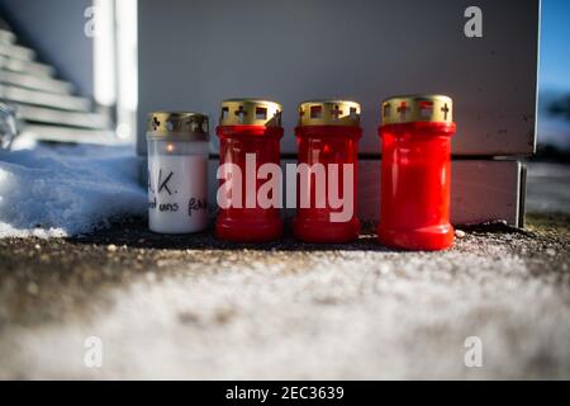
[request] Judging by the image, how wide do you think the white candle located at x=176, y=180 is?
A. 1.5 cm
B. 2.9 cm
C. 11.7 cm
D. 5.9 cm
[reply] D
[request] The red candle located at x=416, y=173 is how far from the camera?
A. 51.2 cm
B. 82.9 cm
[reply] A
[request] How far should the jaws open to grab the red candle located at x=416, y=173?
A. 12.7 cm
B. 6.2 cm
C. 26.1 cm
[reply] B
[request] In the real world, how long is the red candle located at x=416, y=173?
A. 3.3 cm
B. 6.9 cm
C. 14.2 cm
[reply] C
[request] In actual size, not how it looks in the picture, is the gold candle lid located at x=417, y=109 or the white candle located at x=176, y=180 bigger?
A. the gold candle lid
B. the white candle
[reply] B
